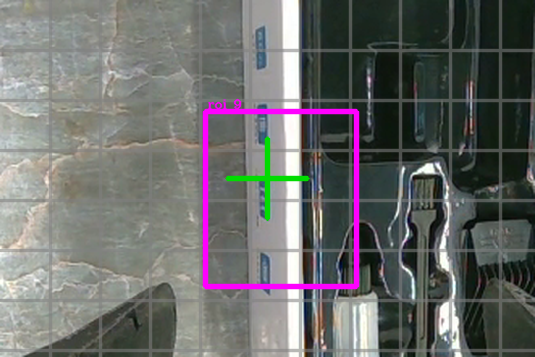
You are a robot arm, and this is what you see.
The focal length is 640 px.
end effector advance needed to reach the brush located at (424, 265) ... 71 mm
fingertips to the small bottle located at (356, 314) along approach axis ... 50 mm
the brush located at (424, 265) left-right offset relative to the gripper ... right: 39 mm
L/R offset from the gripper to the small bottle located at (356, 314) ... right: 10 mm
